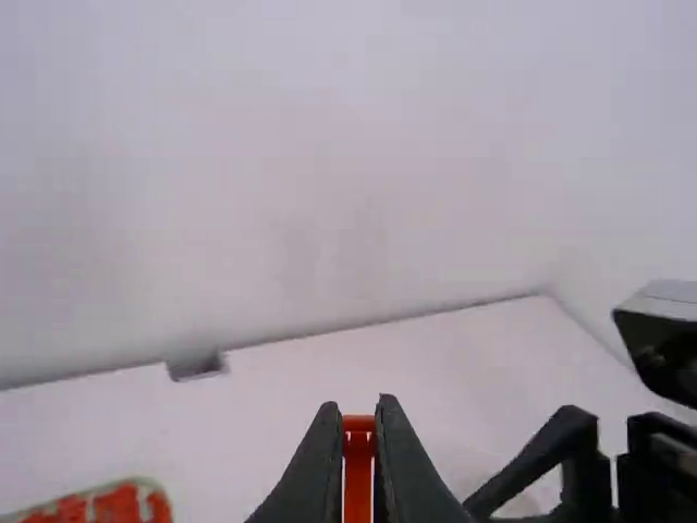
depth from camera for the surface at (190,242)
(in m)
0.421
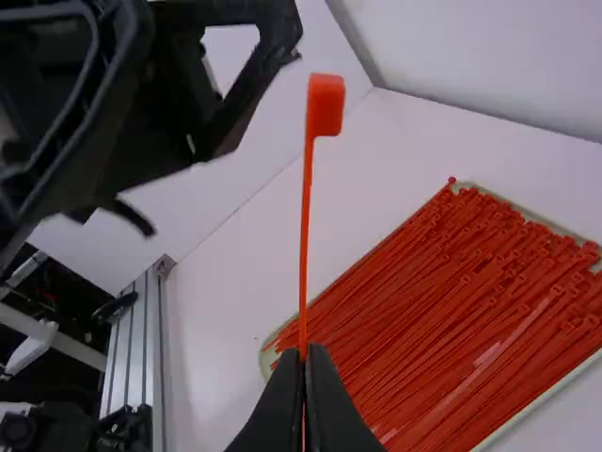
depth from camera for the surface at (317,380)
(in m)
0.072
